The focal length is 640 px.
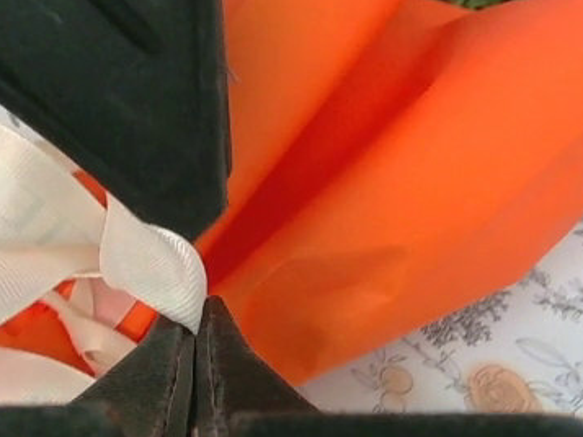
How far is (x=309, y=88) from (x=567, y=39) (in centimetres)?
9.9

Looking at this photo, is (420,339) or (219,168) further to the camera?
(420,339)

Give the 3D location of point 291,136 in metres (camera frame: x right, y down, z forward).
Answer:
(0.000, -0.024, 0.193)

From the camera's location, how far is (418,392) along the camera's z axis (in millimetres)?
253

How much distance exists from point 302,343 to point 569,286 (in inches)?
6.10

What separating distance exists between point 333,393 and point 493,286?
0.07 metres

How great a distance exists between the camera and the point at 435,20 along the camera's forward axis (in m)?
0.28

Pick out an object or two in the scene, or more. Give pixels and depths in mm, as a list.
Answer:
- paper (464, 165): 217 mm

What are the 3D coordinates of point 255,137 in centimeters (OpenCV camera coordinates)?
(-1.1, -2.3, 18.6)

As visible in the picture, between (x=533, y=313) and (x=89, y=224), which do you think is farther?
(x=533, y=313)

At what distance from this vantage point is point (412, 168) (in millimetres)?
214

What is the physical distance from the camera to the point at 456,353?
0.876 ft

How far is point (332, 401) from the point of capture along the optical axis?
242 mm

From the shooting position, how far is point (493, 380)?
0.26 m

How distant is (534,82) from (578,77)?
0.01 metres

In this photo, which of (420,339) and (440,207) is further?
(420,339)

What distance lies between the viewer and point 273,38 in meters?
0.19

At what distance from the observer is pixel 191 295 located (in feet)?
0.41
